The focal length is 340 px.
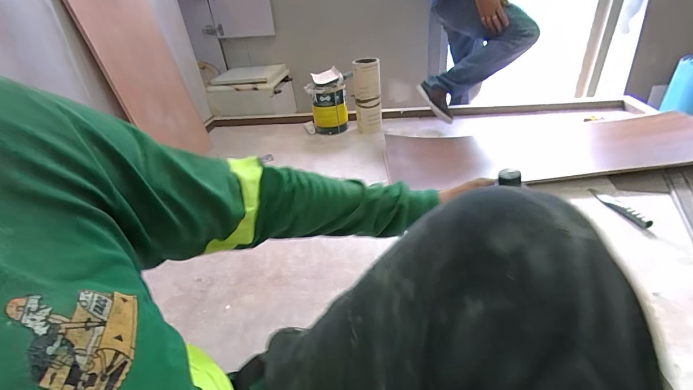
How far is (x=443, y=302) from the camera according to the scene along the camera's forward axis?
20.6 cm

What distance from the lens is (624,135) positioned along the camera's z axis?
1245mm

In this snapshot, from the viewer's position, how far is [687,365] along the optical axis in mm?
579

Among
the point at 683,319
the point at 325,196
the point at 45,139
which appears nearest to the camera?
the point at 45,139

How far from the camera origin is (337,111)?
155.3 cm

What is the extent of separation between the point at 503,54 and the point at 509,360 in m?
1.456

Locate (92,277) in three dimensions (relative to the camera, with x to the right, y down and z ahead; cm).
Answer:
(-15.6, 5.1, 20.8)

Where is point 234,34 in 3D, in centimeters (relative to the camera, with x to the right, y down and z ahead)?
(-66.7, -95.6, 200.3)

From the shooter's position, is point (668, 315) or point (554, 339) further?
point (668, 315)

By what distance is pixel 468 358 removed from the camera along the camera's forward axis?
0.200 metres

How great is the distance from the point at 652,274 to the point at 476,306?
83.8 centimetres

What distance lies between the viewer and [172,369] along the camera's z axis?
22.9cm

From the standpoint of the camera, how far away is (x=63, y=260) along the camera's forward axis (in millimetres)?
194

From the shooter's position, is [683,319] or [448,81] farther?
[448,81]

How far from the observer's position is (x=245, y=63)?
7.079 feet

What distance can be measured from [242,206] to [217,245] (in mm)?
77

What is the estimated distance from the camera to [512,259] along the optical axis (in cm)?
18.8

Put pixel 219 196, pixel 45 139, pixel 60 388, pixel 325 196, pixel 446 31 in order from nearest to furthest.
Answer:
1. pixel 60 388
2. pixel 45 139
3. pixel 219 196
4. pixel 325 196
5. pixel 446 31

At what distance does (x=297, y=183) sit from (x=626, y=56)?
8.439ft

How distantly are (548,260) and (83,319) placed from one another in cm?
26.2

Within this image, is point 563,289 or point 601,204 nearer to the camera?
point 563,289

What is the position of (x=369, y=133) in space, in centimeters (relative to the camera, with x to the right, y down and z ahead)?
(10.7, -28.7, 157.4)

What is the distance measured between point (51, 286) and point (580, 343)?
29.0 cm
